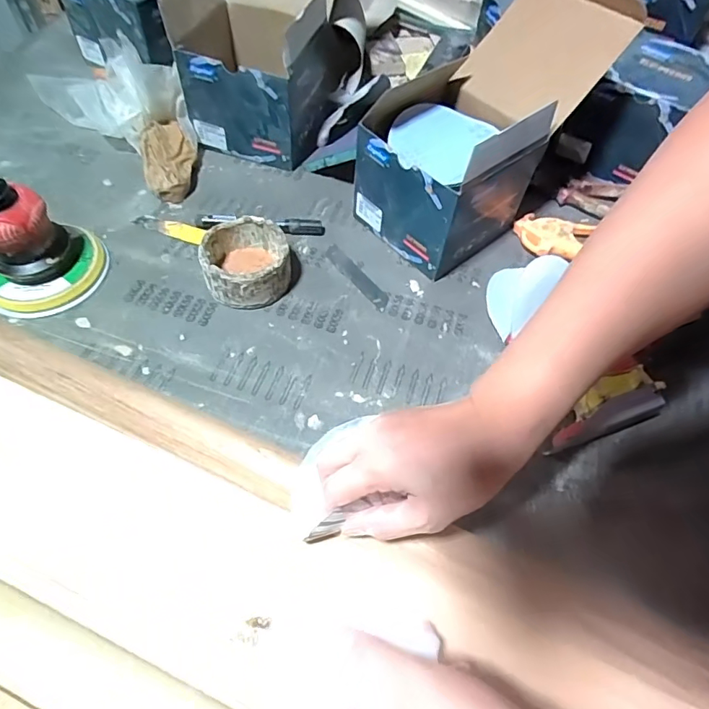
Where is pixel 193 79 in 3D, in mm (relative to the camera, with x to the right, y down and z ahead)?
(-176, -301, 541)

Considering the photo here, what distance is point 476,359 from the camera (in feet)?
1.512

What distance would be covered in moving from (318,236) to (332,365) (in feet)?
0.544

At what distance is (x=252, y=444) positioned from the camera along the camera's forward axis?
0.360 meters

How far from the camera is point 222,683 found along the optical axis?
0.972ft

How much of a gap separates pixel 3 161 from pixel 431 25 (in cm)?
64.4

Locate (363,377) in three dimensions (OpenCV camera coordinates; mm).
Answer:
(8, 21, 447)

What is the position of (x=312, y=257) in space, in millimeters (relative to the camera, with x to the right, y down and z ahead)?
(-45, -103, 523)

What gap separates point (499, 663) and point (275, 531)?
16.3cm

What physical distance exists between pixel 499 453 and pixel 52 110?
704 millimetres

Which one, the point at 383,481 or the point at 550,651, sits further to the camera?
the point at 550,651

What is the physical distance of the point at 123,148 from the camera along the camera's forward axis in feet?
1.981

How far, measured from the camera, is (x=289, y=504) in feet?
1.102

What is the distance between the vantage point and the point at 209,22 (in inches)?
23.77

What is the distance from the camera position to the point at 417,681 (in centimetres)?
24.3

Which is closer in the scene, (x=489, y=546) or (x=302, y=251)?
(x=489, y=546)

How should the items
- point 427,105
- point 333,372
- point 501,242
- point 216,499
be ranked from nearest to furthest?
1. point 216,499
2. point 333,372
3. point 427,105
4. point 501,242

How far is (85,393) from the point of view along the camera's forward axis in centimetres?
37.5

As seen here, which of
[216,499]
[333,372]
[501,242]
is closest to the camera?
[216,499]

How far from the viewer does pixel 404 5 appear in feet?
2.550

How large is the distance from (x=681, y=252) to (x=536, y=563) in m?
0.210

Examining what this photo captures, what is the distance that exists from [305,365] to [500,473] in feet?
0.727
